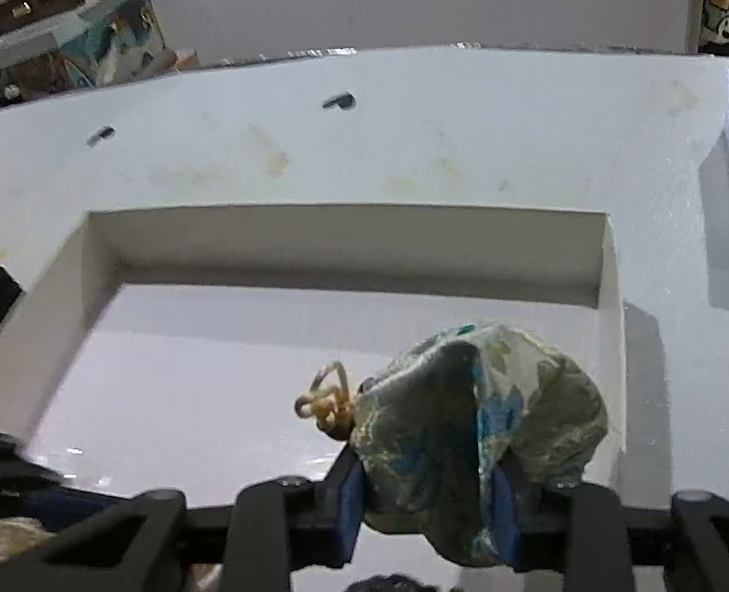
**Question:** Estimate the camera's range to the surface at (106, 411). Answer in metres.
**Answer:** 0.310 metres.

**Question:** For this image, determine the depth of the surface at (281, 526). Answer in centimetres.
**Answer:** 8.1 centimetres.

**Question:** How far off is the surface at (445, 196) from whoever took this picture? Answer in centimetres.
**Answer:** 37.2 centimetres.

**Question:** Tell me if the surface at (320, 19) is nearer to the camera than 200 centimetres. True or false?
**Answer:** True.

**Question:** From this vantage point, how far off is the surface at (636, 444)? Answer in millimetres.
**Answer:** 234 millimetres.

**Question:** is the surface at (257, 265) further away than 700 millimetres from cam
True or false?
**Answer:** False.

